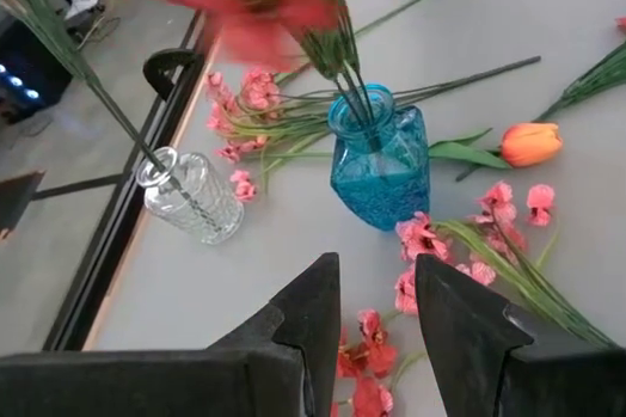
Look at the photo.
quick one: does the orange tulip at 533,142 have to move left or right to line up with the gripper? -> Left.
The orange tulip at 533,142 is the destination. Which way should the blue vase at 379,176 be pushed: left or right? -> Right.
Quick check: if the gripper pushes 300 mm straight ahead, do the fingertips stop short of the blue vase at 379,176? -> No.
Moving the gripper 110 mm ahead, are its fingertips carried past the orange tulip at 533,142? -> No.
